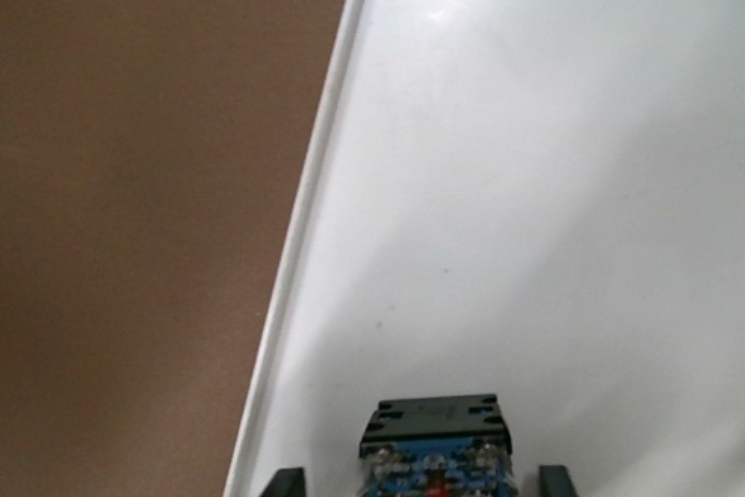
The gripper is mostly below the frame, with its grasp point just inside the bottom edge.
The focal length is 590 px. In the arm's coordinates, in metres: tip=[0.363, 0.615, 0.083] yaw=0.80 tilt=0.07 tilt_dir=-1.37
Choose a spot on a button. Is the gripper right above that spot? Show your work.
Button: pixel (434, 493)
Spot straight below the gripper: (421, 490)
Gap right in the picture ~ 0.006 m
Gap up in the picture ~ 0.014 m
Picture right, in the arm's axes = (cos(yaw), sin(yaw)) = (cos(0.80), sin(0.80)) = (0.697, 0.717)
Picture up, in the arm's axes = (-sin(yaw), cos(yaw)) = (-0.717, 0.697)
Move = gap right * picture right + gap up * picture up = 0.006 * (0.697, 0.717) + 0.014 * (-0.717, 0.697) = (-0.006, 0.014) m
New position = tip + move = (0.363, 0.615) + (-0.006, 0.014) = (0.357, 0.629) m
Length of the move = sqrt((-0.006)**2 + 0.014**2) = 0.015 m
Lined up (within 0.02 m)? 0.015 < 0.02, so yes
